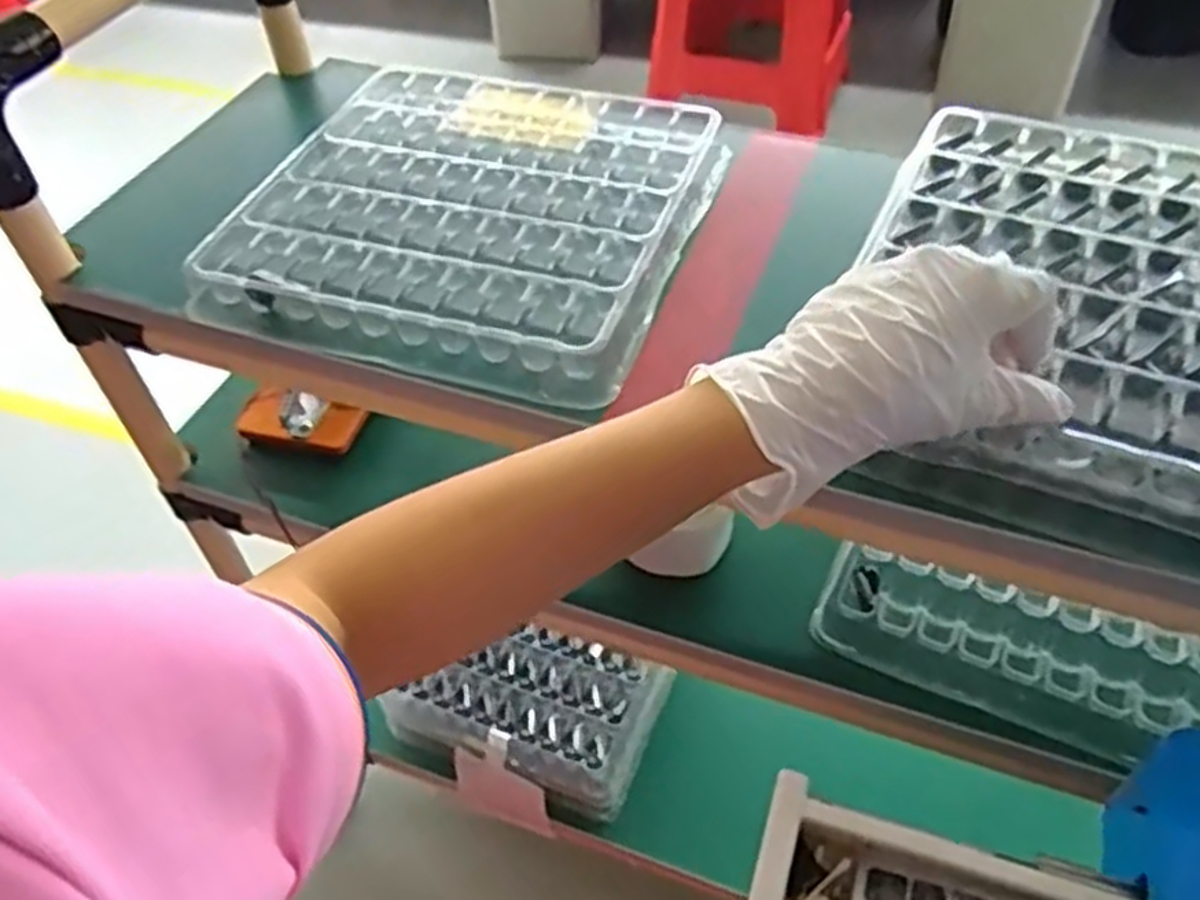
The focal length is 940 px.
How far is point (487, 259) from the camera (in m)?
0.549
